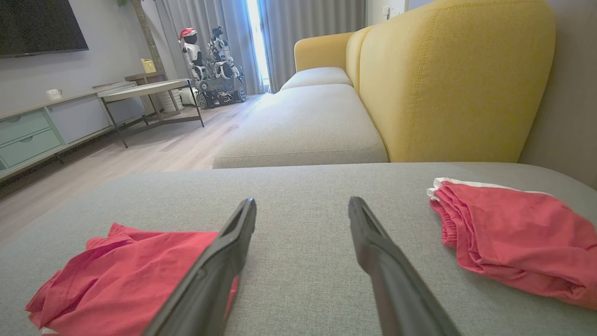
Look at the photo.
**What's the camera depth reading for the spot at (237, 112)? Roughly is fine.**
2.8m

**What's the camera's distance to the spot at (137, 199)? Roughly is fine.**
0.5m

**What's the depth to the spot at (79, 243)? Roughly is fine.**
0.4m

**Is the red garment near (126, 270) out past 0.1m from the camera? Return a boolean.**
true

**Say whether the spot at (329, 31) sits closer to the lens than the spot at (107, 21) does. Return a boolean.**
false

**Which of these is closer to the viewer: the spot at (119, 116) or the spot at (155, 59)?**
the spot at (119, 116)

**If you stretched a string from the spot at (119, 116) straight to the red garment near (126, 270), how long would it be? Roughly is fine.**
2.7m

